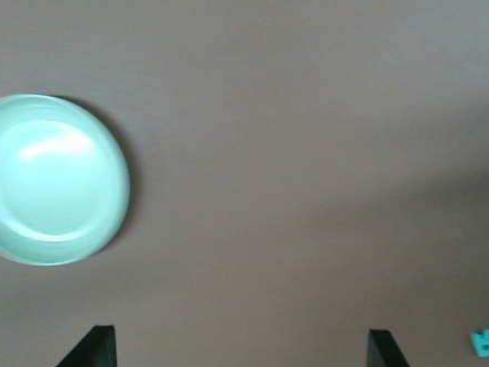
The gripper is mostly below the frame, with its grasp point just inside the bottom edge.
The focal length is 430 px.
fingertips → the mint green plate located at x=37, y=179: 44cm.
